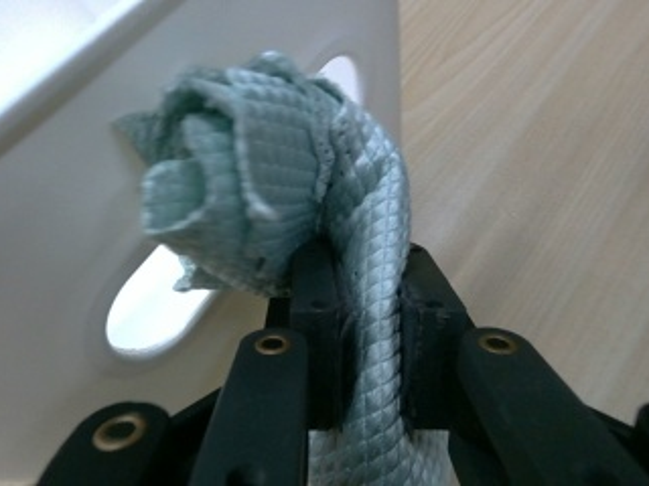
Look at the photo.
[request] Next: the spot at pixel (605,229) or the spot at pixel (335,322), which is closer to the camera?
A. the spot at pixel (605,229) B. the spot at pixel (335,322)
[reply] B.
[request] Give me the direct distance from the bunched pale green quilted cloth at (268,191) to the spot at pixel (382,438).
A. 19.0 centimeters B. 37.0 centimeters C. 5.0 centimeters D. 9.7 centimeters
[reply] C.
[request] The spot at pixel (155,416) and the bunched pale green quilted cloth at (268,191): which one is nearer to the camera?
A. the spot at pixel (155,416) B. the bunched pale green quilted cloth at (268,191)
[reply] A.
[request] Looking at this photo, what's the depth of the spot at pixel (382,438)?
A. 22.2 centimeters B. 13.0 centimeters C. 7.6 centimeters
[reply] C.
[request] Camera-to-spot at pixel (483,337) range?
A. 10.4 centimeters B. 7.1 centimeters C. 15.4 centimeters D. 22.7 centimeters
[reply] B.
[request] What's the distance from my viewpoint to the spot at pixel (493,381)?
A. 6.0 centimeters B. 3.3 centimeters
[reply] A.
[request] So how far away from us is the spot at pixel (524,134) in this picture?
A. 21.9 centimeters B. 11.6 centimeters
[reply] A.
